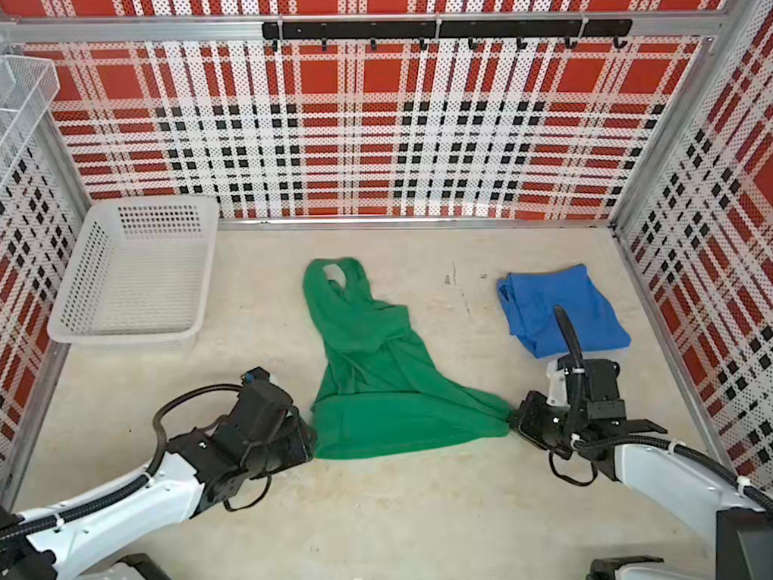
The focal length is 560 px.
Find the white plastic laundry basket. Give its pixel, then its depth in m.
(138, 271), 1.152 m
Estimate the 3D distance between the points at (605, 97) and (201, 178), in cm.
82.2
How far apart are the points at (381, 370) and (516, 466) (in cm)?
26.8
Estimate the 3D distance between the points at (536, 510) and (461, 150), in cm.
69.2
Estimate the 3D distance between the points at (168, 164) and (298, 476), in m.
0.687
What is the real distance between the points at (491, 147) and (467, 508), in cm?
70.2
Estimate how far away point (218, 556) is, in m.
0.813
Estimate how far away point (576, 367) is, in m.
0.724
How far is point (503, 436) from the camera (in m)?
0.918
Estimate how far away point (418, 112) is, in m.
1.078
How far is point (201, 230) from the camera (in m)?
1.177
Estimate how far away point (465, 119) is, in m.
1.097
